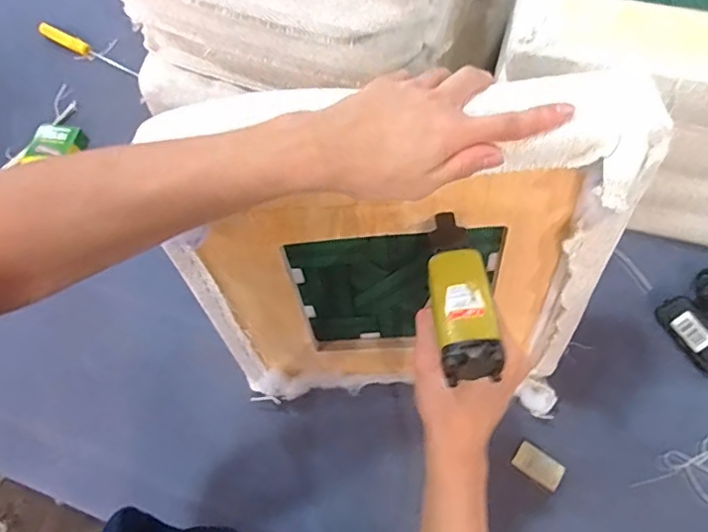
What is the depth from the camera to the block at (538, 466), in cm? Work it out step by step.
Opposite edges: (516, 450), (560, 482)
Actual span across the view ≈ 7.1 cm
Span in the image = √((560 - 516)² + (482 - 450)²) = 54 px
Focal length ≈ 550 px
Distance = focal length × actual span / span in the image = 550 × 7.1 / 54 = 72.3 cm
